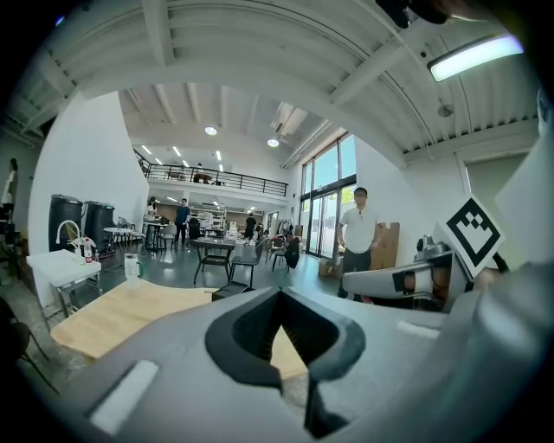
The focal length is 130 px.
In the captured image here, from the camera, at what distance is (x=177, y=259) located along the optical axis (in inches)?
98.73

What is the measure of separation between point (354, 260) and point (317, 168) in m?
4.481

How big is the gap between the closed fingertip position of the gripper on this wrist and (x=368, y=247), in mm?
1711

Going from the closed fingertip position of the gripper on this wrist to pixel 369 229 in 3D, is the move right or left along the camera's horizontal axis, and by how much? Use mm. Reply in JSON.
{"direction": "right", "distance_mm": 1098}

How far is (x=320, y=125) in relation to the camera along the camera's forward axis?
12.057 ft

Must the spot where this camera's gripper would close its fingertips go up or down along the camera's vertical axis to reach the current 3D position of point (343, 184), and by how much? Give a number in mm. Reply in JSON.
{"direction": "up", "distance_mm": 1189}

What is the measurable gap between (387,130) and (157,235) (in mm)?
5264

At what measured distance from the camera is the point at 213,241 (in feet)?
6.181

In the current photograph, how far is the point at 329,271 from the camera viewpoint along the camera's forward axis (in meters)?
2.673

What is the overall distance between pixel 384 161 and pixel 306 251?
4.003 m

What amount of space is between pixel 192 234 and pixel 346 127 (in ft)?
17.533

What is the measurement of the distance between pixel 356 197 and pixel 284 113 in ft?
13.636

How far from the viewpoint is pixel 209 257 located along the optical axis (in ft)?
6.672

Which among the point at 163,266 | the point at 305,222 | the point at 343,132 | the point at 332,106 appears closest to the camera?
the point at 332,106

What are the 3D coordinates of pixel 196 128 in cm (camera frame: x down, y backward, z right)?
(-479.9, -514.8, -420.4)

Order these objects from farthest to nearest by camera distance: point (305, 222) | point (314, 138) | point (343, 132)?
point (305, 222), point (314, 138), point (343, 132)

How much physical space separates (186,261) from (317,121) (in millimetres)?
5982

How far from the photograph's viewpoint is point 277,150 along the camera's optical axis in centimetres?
642.4

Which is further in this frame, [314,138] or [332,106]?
[314,138]

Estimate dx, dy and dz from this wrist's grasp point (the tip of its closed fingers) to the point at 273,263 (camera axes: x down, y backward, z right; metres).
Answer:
(0.861, -2.756, -0.121)

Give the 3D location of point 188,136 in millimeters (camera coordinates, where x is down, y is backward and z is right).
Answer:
(-4403, -5155, -4599)

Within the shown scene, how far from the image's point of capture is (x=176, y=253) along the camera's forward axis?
2912 millimetres

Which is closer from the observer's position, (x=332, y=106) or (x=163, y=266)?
(x=332, y=106)

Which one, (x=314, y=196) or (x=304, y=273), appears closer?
(x=304, y=273)

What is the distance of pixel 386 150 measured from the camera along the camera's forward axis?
155.2cm

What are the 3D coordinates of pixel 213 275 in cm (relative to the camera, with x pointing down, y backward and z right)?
(92.4, -206.5, -114.6)

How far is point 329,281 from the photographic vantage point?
7.787 feet
